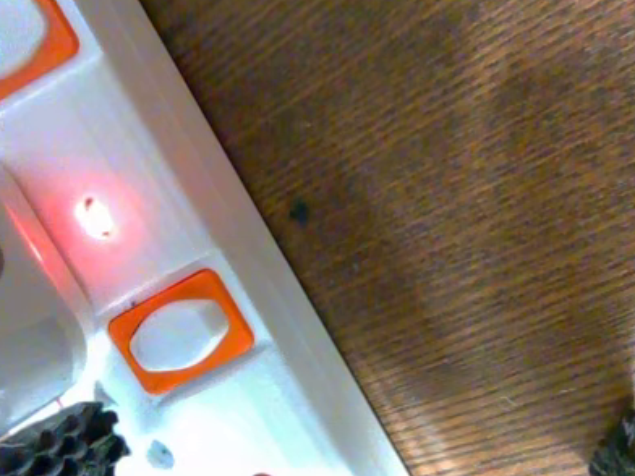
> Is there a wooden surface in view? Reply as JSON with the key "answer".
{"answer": "yes"}
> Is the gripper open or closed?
Open
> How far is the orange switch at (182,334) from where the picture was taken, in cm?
That's 8.7 cm.
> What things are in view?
A white device with a glowing red light and orange-framed white parts, a dark brown wood-grain surface, and black textured gripper tips.
